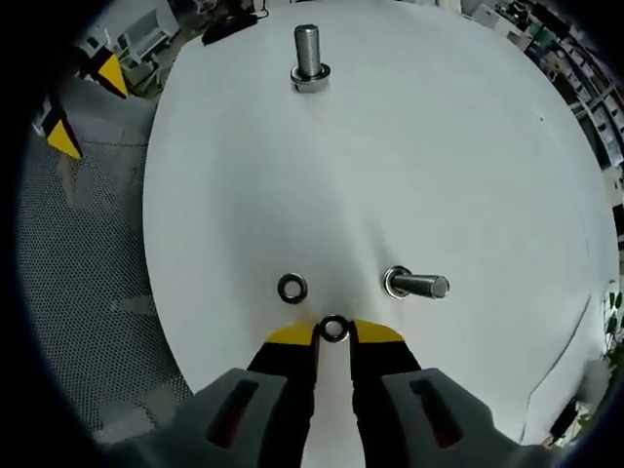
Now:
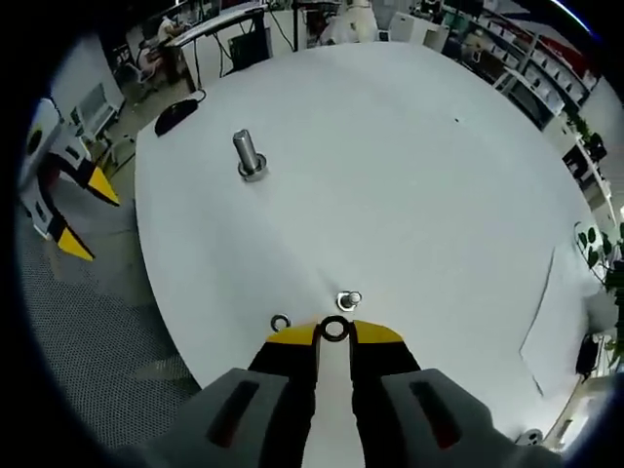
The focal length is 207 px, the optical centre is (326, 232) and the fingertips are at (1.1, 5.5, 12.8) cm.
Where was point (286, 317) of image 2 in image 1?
[301, 278]
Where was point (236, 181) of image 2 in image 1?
[286, 89]
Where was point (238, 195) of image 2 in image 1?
[285, 105]
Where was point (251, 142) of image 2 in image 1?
[317, 42]
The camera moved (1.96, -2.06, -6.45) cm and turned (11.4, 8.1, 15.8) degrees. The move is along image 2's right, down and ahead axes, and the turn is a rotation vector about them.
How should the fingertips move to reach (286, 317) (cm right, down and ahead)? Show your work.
Match in image 1: (301, 278)
Lens distortion: too large to triangulate
Depth ≈ 18.4 cm
Right of the camera ≈ -3.9 cm
Down from the camera ≈ 8.1 cm
From the fingertips = (right, down, depth) − fingertips = (-3.9, 8.1, 18.4) − (1.1, 5.5, 12.8) = (-5.0, 2.6, 5.6) cm
Would the fingertips close on that exact spot? no
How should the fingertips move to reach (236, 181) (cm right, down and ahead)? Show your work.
Match in image 1: (286, 89)
Lens distortion: too large to triangulate
Depth ≈ 24.2 cm
Right of the camera ≈ -11.7 cm
Down from the camera ≈ -6.6 cm
From the fingertips = (right, down, depth) − fingertips = (-11.7, -6.6, 24.2) − (1.1, 5.5, 12.8) = (-12.8, -12.1, 11.4) cm
Would the fingertips close on that exact spot? no
